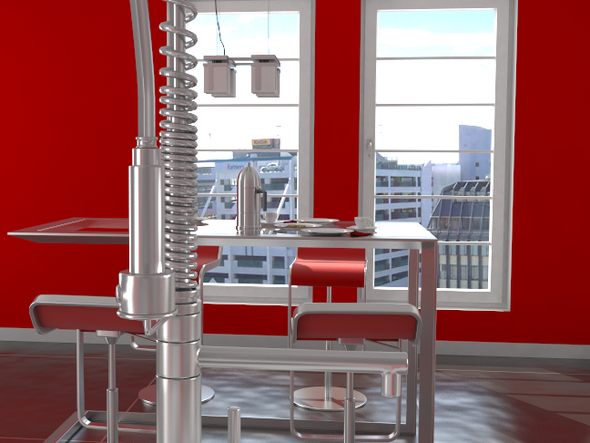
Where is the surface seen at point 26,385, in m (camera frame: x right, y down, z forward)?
(-1.53, 0.93, 4.55)

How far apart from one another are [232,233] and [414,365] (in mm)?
1198

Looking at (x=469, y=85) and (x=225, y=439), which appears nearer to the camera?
(x=225, y=439)

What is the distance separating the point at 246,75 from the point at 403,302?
189cm

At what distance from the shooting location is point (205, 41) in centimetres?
552

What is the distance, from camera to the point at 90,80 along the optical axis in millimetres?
5463

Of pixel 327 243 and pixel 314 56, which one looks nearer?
pixel 327 243

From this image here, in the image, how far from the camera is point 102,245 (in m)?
5.55

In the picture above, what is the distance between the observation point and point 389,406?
14.1ft

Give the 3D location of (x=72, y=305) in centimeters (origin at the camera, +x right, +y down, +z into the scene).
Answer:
(-72, 27, 257)

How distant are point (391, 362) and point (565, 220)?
494 cm

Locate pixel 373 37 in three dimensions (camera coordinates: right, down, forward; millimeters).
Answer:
(527, -1232, 5439)

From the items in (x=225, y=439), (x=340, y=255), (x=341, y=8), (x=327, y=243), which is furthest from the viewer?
(x=341, y=8)

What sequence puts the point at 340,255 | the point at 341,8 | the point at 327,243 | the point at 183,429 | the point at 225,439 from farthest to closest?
the point at 341,8 > the point at 340,255 > the point at 225,439 > the point at 327,243 > the point at 183,429

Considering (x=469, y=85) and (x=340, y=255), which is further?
(x=469, y=85)

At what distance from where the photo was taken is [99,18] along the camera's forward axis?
5.43 metres

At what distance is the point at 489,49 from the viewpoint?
5418 millimetres

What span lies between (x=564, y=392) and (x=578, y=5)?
7.99 feet

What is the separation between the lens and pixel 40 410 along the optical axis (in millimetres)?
4106

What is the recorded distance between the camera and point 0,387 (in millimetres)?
4490

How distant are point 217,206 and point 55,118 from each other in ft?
4.18

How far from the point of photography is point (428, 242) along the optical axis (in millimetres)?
3106

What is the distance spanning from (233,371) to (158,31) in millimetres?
2317
